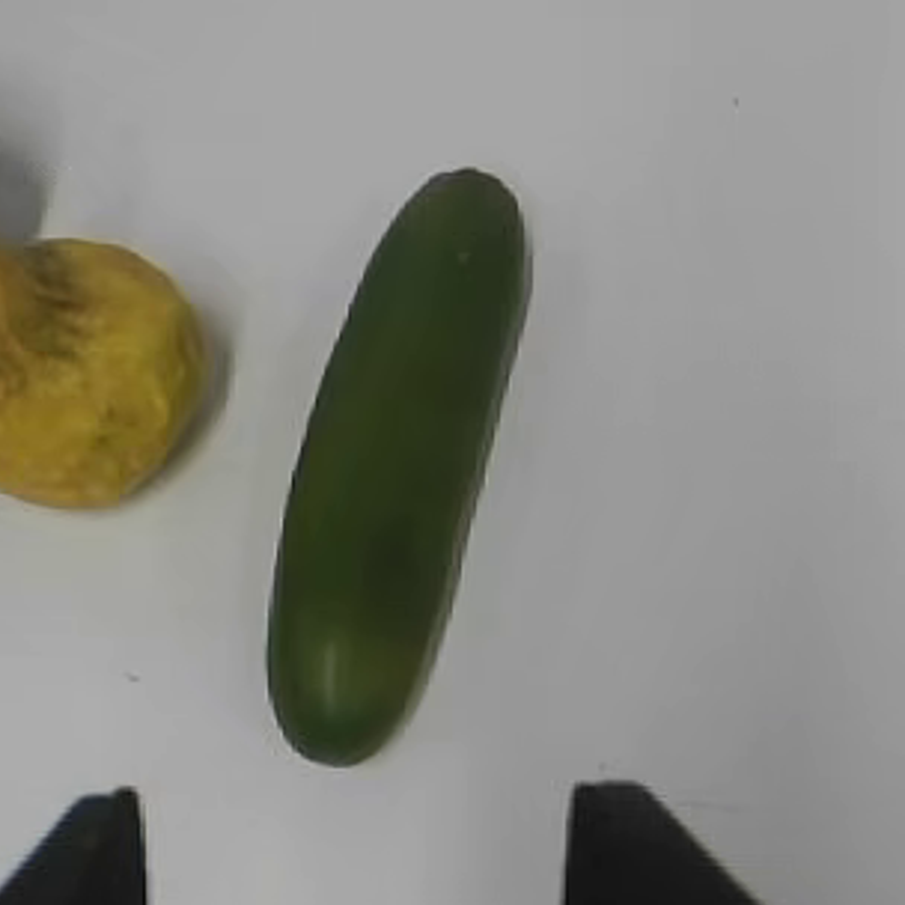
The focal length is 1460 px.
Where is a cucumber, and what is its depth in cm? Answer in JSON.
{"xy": [397, 459], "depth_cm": 36.7}
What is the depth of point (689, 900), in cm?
9.7
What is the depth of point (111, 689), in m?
0.39
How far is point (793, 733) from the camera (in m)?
0.37
